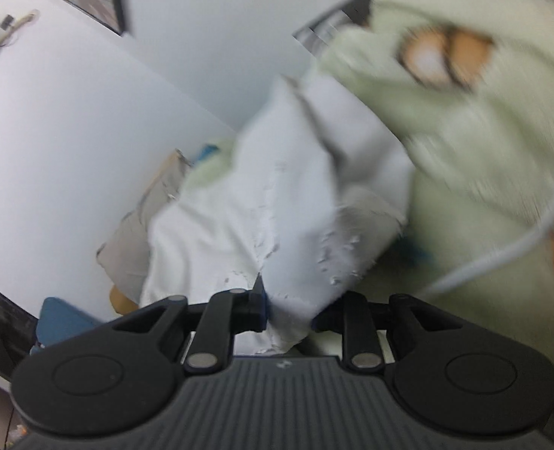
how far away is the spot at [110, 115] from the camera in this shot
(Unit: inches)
43.6
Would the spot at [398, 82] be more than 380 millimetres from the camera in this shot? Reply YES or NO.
NO.
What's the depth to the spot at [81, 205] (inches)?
45.0
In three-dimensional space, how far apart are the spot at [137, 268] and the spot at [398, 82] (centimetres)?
123.0
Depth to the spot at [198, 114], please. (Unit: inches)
50.3
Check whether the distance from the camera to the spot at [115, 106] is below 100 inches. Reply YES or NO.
YES.
